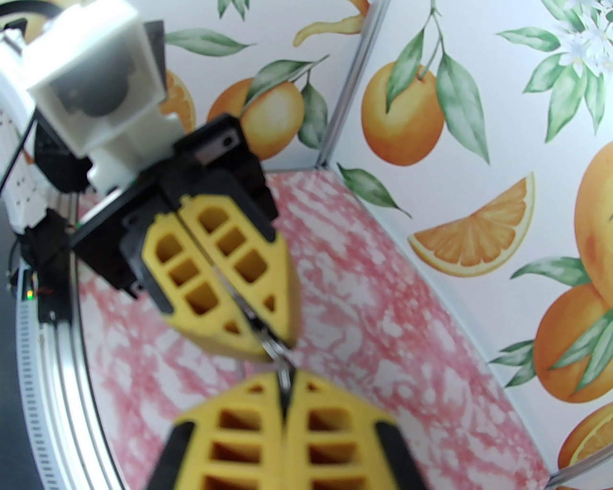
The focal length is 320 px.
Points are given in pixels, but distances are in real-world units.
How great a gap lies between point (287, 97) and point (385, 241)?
450mm

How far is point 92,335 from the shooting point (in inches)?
16.06

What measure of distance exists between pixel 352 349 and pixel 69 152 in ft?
1.655

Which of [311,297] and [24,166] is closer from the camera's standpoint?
[24,166]

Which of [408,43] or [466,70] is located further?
[408,43]

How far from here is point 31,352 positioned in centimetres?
34.0

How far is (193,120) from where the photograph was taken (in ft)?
2.381

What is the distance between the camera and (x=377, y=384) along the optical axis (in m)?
0.477

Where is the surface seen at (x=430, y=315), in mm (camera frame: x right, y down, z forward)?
(307, 181, 620)

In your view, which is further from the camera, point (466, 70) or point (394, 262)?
point (394, 262)

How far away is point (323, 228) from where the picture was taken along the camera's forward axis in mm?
739

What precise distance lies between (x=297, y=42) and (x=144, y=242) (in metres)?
0.741

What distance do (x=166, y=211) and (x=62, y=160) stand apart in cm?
14.5

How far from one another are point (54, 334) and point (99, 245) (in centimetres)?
42.0

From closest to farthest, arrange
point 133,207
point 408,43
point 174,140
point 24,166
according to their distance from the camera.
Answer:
1. point 133,207
2. point 174,140
3. point 24,166
4. point 408,43

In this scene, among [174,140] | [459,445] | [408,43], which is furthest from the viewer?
[408,43]

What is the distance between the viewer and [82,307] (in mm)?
433

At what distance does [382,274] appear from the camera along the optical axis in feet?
2.220

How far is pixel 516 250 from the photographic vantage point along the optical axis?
0.507 metres

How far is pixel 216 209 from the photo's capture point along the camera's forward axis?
12.4 centimetres

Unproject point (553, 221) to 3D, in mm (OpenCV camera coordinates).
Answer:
(492, -17, 425)

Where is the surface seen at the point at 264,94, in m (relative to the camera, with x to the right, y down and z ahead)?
(-0.060, -0.347, 0.763)

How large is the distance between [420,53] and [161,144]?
71.6cm
